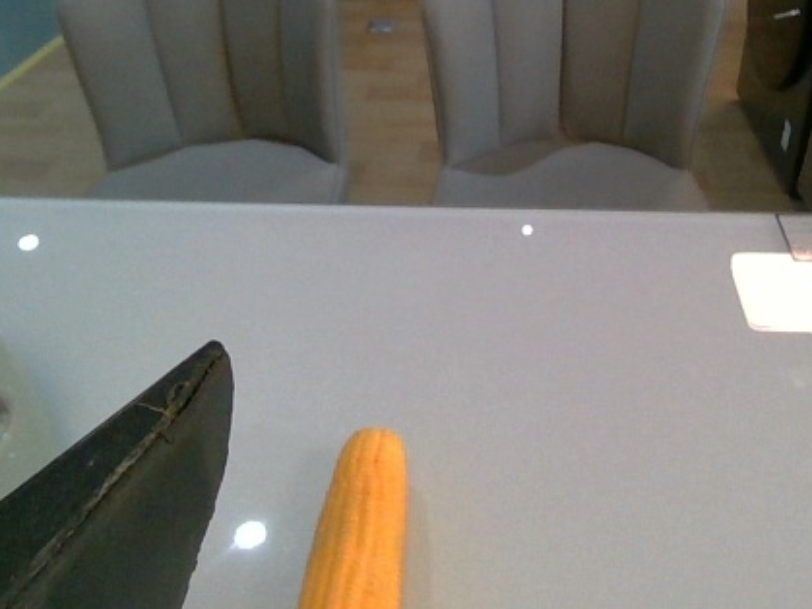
Left or right: where is the corn @ (x=353, y=576) relative to the jaws? Left.
How far in front of the end effector tip, along its axis, is the corn @ (x=353, y=576)? Approx. 156mm.
Tool frame: the corn @ (x=353, y=576)'s up/down offset from the tool axis? Down: 274mm.
